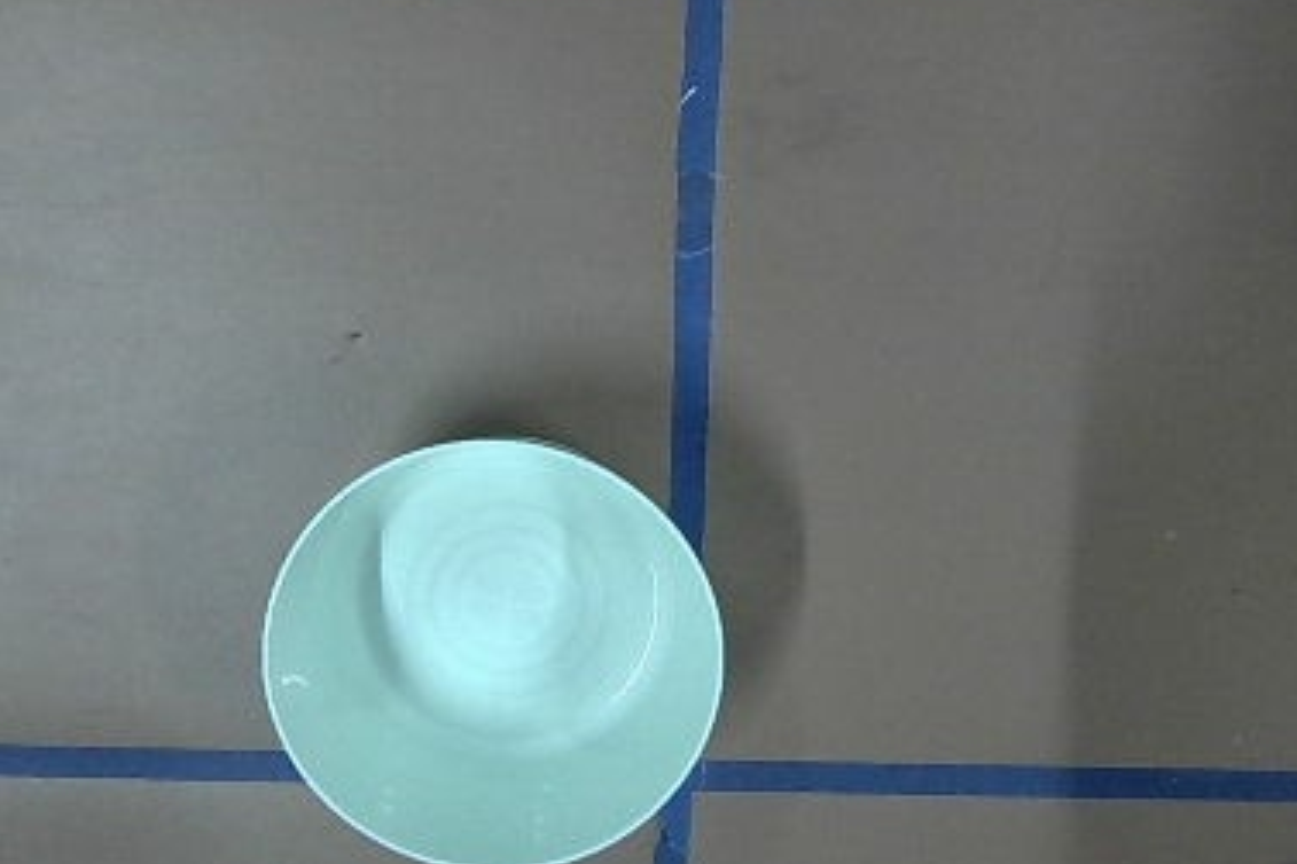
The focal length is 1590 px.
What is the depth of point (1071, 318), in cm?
43.4
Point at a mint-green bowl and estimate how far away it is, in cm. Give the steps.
Pixel: (490, 628)
Edge pixels: (263, 657), (720, 657)
Size in pixels = 720 - 263 = 457 px
Real size: about 11.9 cm
Depth = focal length * real size / size in pixels = 1590 * 11.9 / 457 = 41.4 cm
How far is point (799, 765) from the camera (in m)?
0.461
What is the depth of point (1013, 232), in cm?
42.9
